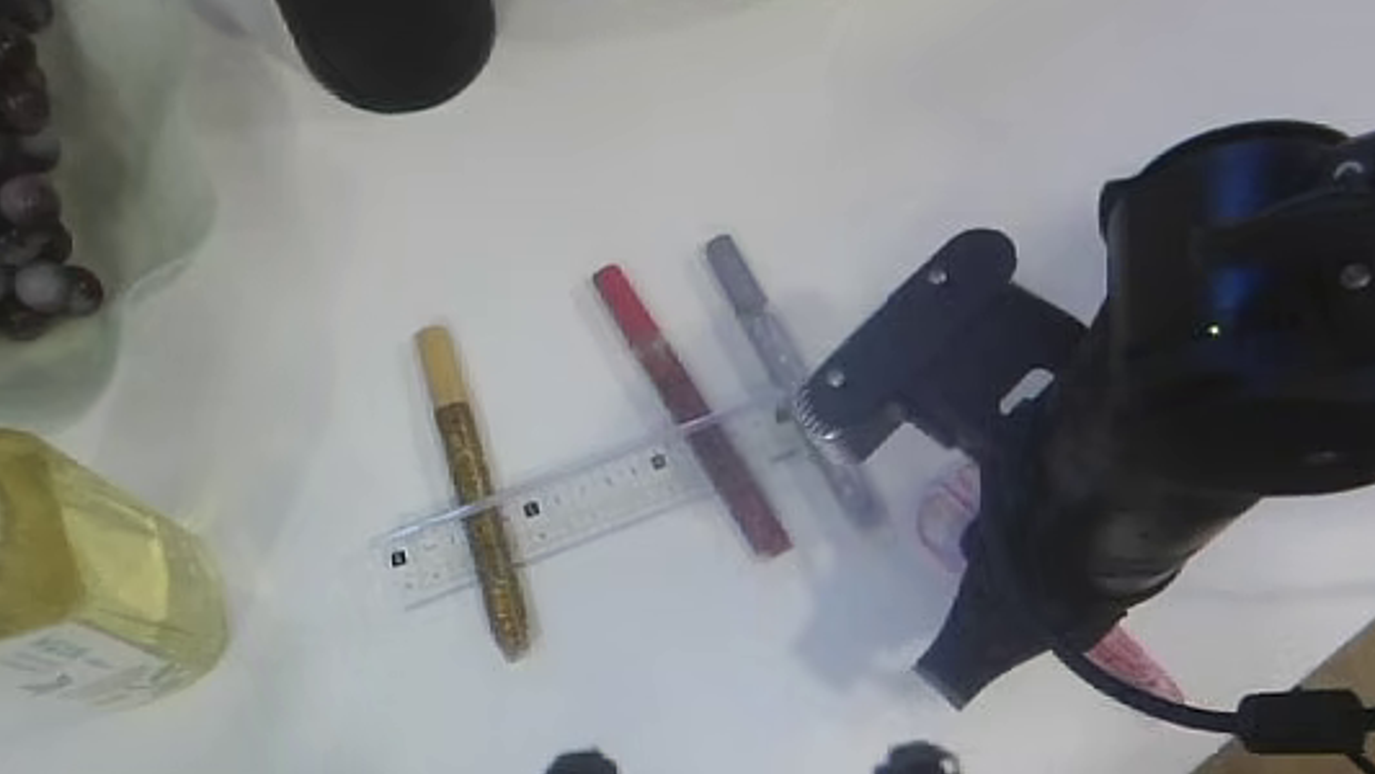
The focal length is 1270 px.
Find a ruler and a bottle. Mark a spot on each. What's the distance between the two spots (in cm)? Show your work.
Ruler: at (586, 501), depth ≈ 47.4 cm
Bottle: at (47, 592), depth ≈ 33.0 cm
Gap across the image ≈ 12.5 cm
Depth gap = 47.4 - 33.0 = 14.4 cm
Total distance = √(gap across the image² + depth gap²) = √(12.5² + 14.4²) = 19.1 cm
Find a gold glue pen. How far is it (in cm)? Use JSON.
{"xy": [455, 419], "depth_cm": 47.2}
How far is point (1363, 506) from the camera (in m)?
0.49
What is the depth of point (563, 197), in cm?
50.6
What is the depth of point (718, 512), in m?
0.48
